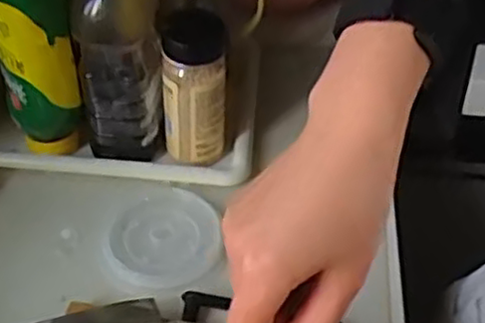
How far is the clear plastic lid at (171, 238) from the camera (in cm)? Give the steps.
Edges: (105, 243), (223, 243)
Physical size ≈ 10.4 cm
Size in the image = 223 − 105 = 118 px
Focal length ≈ 710 px
Distance from the camera = focal length × physical size ÷ size in the image = 710 × 10.4 ÷ 118 = 62.6 cm
